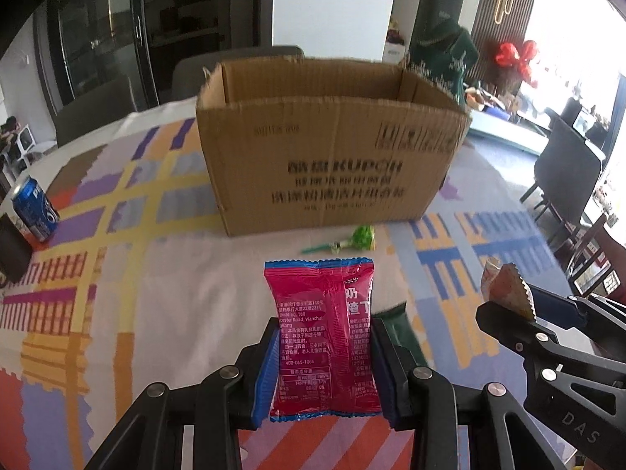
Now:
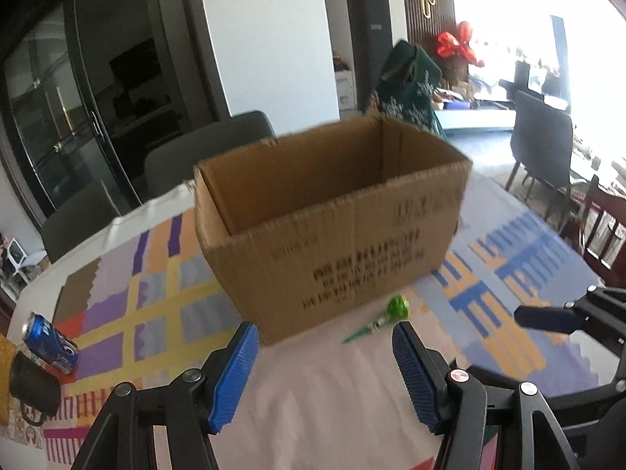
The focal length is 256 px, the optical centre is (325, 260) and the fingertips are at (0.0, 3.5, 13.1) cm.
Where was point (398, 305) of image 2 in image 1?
[364, 232]
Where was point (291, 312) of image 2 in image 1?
[259, 202]
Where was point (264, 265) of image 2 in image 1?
[245, 138]
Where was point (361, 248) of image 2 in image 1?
[339, 157]
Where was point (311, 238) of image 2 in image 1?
[293, 125]
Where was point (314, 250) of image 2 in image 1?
[294, 140]
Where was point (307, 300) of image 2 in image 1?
[277, 194]
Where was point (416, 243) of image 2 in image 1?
[397, 177]
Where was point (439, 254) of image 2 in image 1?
[420, 203]
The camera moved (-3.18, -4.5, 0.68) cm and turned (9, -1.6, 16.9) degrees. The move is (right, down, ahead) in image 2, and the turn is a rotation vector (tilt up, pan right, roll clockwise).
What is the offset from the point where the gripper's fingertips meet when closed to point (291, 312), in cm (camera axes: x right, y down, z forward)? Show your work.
In image 1: (259, 202)
Lens distortion: small
Without the rotation = (259, 202) rotated by (-9, 1.6, -16.9) degrees = (260, 263)
Disparity in y = 263 - 312 = -49 px
Pixels from centre = 263 - 260 = 3 px
Depth = (focal length · move down - pixels from centre · move ahead) / disparity = (256 · (-4.5) - 3 · 0.68) / (-49) = (-1152 - 2.04) / (-49) = -1154.04 / (-49) = 23.6 cm
Right of the camera = (x - centre x) · depth / focal length = (291 - 325) · 23.6 / 256 = -3.1 cm
Down from the camera = (y - centre y) · depth / focal length = (312 - 260) · 23.6 / 256 = 4.8 cm
From the fingertips = (right, down, depth) - fingertips = (-3.1, 4.8, 23.6) - (0.0, 3.5, 13.1) = (-3.1, 1.3, 10.5) cm
Would the fingertips close on that exact spot? no
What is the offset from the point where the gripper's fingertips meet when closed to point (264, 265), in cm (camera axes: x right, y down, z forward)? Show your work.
In image 1: (245, 138)
Lens distortion: too large to triangulate
Depth ≈ 17.1 cm
Right of the camera = (x - centre x) · depth / focal length = (264 - 325) · 17.1 / 256 = -4.1 cm
Down from the camera = (y - centre y) · depth / focal length = (265 - 260) · 17.1 / 256 = 0.3 cm
From the fingertips = (right, down, depth) - fingertips = (-4.1, 0.3, 17.1) - (0.0, 3.5, 13.1) = (-4.1, -3.2, 4.0) cm
Would the fingertips close on that exact spot? no
